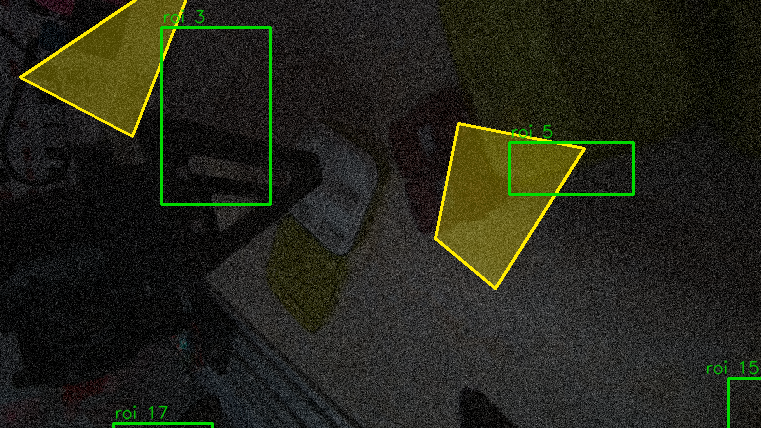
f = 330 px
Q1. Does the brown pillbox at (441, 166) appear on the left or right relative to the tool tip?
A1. Right

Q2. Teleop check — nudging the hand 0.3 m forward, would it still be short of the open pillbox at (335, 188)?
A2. No

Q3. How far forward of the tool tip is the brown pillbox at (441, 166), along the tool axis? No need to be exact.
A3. 0.09 m

